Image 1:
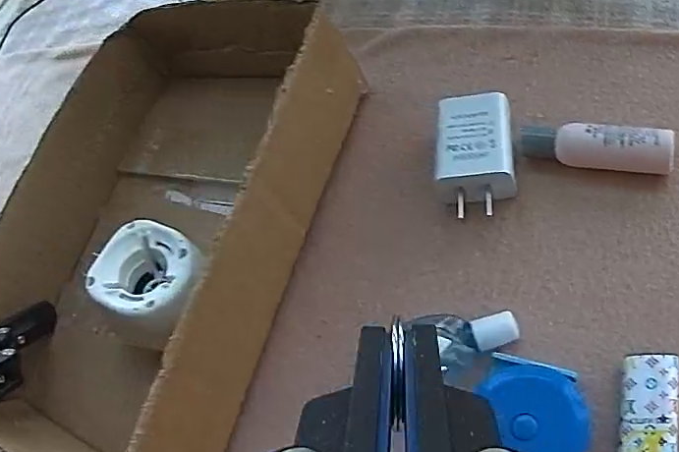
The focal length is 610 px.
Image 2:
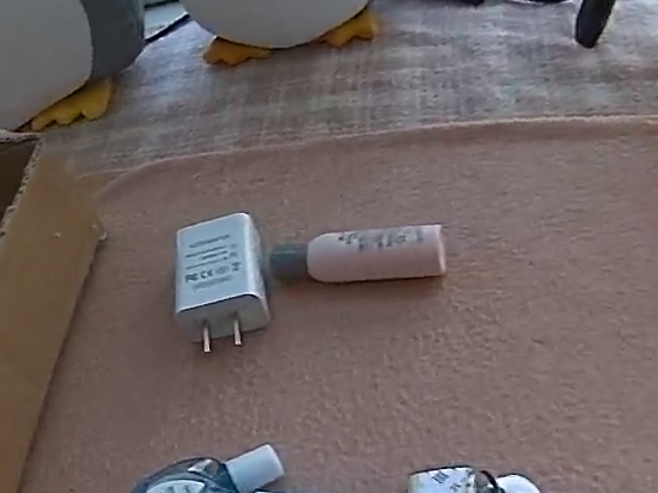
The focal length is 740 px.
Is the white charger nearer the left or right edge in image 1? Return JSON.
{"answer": "right"}
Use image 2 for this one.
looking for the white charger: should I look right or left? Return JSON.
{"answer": "left"}
